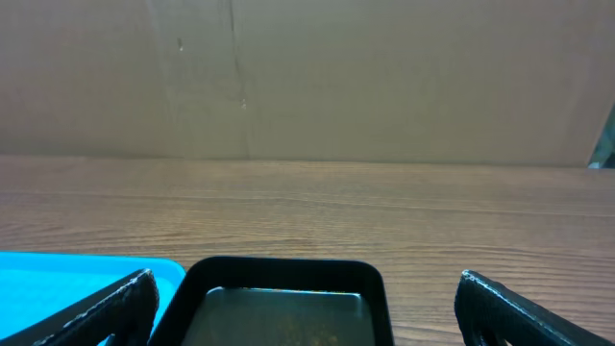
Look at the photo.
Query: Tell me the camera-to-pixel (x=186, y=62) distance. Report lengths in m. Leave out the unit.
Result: 0.57
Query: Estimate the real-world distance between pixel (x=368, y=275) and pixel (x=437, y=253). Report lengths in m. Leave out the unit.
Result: 0.13
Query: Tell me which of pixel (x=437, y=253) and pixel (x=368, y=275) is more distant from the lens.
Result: pixel (x=437, y=253)
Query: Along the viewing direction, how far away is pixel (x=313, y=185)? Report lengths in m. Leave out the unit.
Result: 0.54
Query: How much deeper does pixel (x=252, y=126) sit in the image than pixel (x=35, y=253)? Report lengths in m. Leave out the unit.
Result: 0.22
